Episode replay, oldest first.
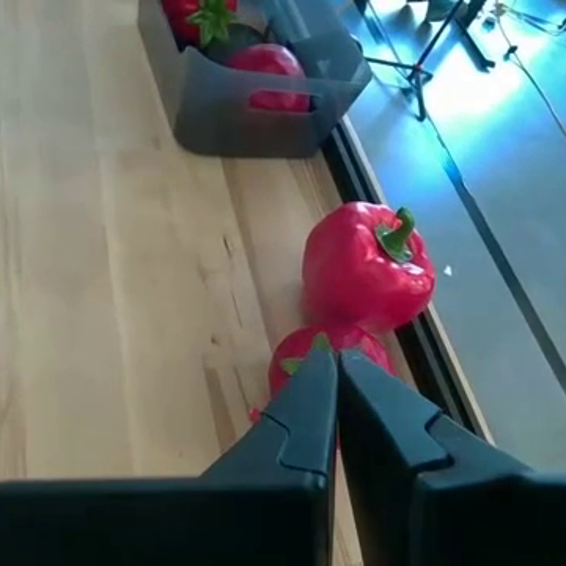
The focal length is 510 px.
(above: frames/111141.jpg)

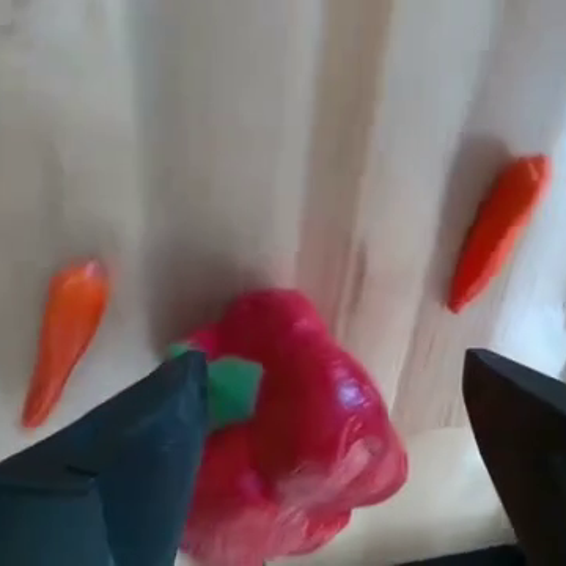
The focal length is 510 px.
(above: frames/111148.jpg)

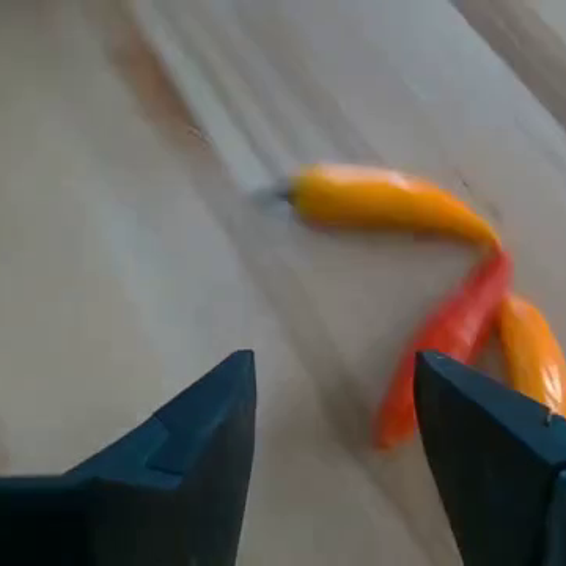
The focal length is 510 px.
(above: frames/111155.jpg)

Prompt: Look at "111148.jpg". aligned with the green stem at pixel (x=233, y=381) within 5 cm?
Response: Yes

